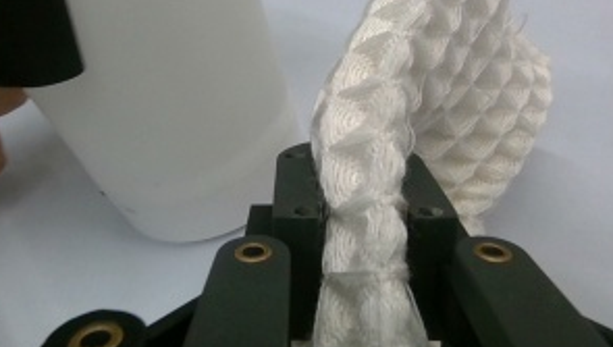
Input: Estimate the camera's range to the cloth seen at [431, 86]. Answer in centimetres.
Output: Close to 10.3 cm.
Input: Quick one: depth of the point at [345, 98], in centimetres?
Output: Somewhere near 8.6 cm.
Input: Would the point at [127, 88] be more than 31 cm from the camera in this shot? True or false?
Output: False.
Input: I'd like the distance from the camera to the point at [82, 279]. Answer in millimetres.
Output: That's 181 mm.
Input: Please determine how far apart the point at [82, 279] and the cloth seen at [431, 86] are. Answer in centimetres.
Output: It's about 15.4 cm.
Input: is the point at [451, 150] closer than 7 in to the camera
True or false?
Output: True.
